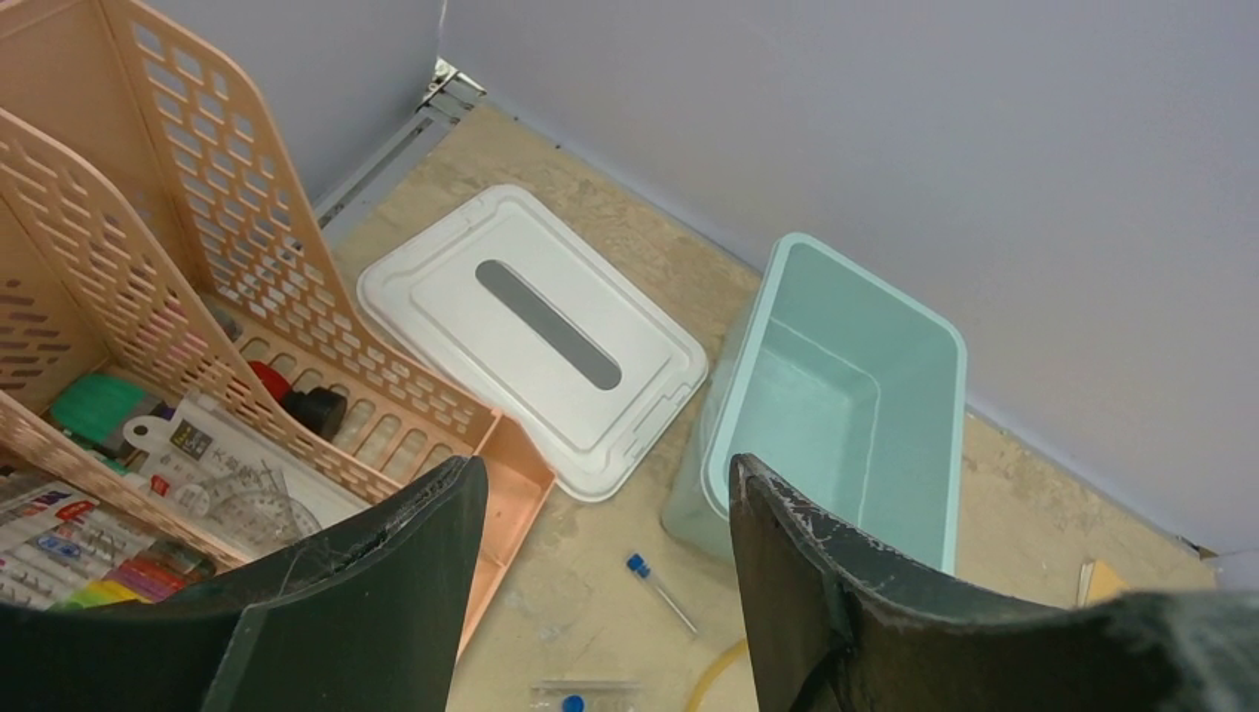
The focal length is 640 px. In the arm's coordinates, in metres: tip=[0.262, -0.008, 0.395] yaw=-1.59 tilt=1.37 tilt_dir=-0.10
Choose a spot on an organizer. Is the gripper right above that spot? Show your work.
Organizer: at (146, 241)
Spot straight below the gripper: (425, 645)
Offset right in the picture ≈ -0.165 m
Offset up in the picture ≈ 0.132 m
Picture right, in the arm's axes = (cos(yaw), sin(yaw)) = (cos(-1.59), sin(-1.59)) = (-0.019, -1.000)
Picture up, in the arm's axes = (-sin(yaw), cos(yaw)) = (1.000, -0.019)
Move = offset right · picture right + offset up · picture up = -0.165 · (-0.019, -1.000) + 0.132 · (1.000, -0.019) = (0.135, 0.162) m
Goal = tip + move = (0.262, -0.008) + (0.135, 0.162) = (0.397, 0.154) m
Length of the move = √(0.135² + 0.162²) = 0.211 m
Lined up (within 0.02 m)? 0.211 ≥ 0.02, so no
